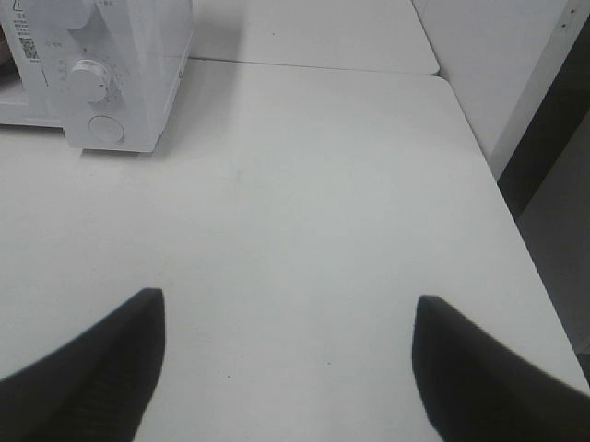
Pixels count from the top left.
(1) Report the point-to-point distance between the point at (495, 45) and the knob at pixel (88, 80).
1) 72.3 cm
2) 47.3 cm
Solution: 2) 47.3 cm
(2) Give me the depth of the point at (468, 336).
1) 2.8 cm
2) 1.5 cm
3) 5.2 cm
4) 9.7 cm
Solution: 4) 9.7 cm
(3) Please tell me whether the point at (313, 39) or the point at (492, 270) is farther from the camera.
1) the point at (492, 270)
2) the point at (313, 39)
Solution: 2) the point at (313, 39)
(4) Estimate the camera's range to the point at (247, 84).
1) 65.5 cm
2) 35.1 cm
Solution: 1) 65.5 cm
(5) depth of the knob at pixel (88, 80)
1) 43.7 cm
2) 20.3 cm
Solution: 1) 43.7 cm
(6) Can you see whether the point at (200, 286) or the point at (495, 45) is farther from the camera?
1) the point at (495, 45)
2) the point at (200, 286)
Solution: 1) the point at (495, 45)
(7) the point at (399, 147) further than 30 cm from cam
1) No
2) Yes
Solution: 2) Yes
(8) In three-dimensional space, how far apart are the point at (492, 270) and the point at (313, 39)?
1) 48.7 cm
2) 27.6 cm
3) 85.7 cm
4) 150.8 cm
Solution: 1) 48.7 cm
